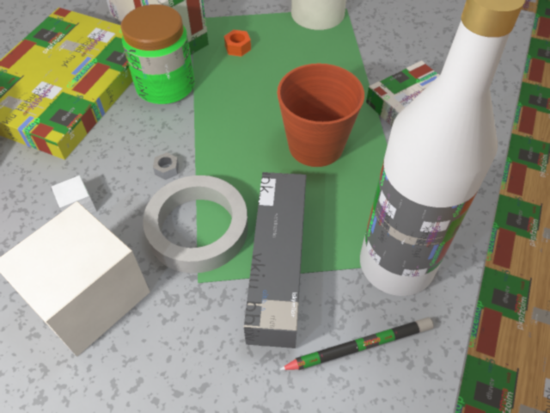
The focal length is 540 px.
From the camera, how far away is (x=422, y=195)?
0.393 meters

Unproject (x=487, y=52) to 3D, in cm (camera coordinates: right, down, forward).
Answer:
(12.4, -8.9, 31.3)

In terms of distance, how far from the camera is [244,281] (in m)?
0.533

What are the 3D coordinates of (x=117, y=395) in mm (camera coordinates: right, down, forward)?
(-138, 165, 470)

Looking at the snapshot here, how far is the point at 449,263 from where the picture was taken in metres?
0.544

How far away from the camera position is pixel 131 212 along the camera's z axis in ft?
1.908

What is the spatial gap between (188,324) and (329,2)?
1.545ft

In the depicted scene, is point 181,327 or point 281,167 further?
point 281,167

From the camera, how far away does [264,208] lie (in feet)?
1.746

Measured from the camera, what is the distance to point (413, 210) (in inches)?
16.16

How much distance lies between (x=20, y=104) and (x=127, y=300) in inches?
11.67

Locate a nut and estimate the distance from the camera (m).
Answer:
(237,43), 0.716 m

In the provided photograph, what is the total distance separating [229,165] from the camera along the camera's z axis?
617 millimetres

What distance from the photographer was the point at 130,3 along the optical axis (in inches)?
27.86

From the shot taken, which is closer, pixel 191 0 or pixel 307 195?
pixel 307 195

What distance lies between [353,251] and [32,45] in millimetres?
494

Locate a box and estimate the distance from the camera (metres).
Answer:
(76, 276), 0.446 metres

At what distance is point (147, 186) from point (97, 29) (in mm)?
259

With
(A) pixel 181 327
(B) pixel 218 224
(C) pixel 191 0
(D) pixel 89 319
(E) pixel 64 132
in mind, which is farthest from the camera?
(C) pixel 191 0
